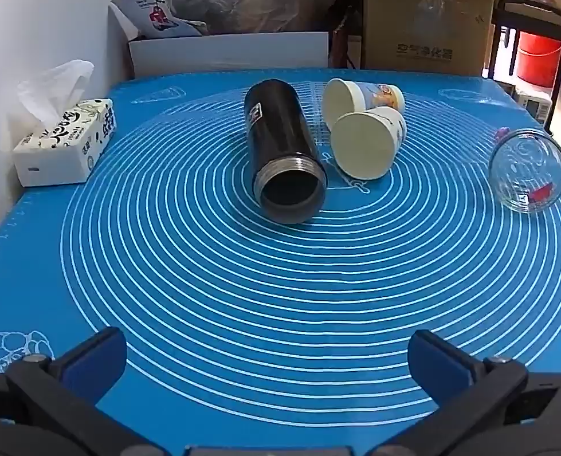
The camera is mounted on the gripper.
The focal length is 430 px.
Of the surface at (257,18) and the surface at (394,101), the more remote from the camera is the surface at (257,18).
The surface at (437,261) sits 340 mm from the camera.
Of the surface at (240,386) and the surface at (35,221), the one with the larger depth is the surface at (35,221).
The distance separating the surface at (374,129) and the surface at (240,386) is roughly 269 mm.
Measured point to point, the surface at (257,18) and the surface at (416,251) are 545 mm apart.
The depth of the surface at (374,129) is 402 mm.
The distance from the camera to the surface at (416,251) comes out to 350 mm.
